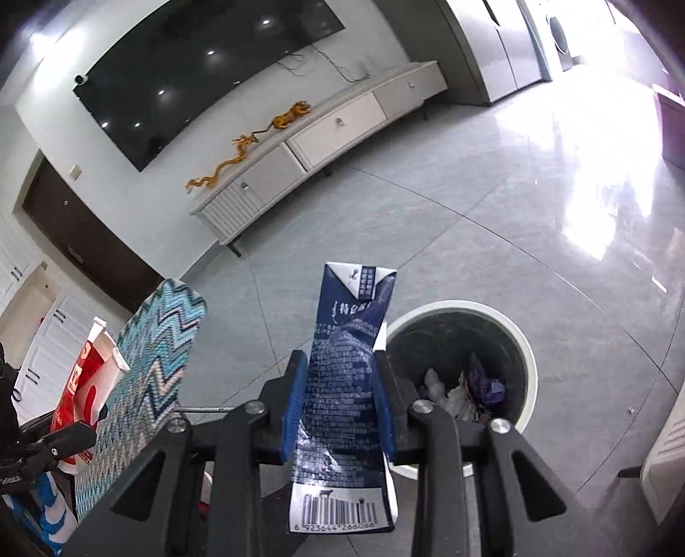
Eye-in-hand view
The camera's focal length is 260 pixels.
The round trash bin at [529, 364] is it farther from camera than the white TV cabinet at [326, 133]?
Nope
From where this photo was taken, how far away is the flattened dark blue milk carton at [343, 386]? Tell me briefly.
Roughly 0.10 m.
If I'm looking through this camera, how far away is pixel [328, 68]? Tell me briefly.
Depth: 1.24 m.
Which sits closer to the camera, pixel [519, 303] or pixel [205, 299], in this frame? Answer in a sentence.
The closer one is pixel [519, 303].
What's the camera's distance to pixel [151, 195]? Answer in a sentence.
It's 1.26 m away.
